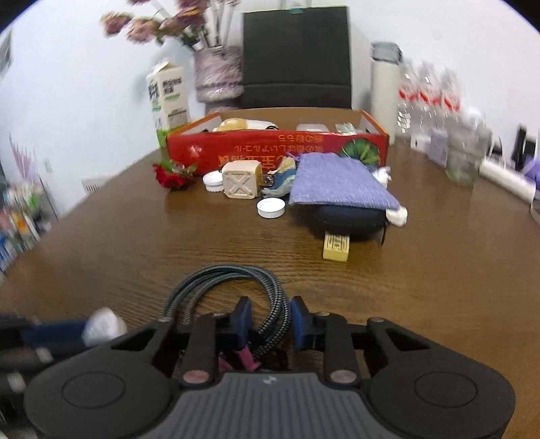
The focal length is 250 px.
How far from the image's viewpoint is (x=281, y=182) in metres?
0.284

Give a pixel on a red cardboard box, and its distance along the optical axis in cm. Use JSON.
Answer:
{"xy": [277, 149], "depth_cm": 32.1}

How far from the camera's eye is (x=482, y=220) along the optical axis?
24.4cm

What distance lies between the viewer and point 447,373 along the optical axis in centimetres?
4.8

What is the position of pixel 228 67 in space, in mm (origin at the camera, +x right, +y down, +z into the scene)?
(-102, -421, 490)

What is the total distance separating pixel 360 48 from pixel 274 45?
0.738 feet

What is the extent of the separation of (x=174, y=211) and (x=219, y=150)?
0.370 ft

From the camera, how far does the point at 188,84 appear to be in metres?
0.629

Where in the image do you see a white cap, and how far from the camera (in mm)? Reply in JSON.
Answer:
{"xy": [271, 208], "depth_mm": 264}

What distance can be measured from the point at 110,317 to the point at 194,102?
0.731 meters

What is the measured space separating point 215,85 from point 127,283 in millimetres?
518

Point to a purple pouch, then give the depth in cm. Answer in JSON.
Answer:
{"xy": [338, 186], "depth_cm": 22.4}

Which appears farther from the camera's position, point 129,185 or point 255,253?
point 129,185

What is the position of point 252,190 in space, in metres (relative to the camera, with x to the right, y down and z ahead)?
(-0.022, -0.062, 0.295)

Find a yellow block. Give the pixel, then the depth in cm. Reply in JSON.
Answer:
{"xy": [336, 247], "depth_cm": 20.6}

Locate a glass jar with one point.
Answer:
(462,162)

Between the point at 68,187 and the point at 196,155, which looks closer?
the point at 196,155

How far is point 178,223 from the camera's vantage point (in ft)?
0.892

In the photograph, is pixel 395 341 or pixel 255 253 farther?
pixel 255 253

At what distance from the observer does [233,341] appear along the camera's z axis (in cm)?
9.3

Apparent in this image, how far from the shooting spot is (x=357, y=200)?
20.1cm

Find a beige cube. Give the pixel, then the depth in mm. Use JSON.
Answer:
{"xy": [241, 184], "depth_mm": 292}

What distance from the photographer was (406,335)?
74 mm
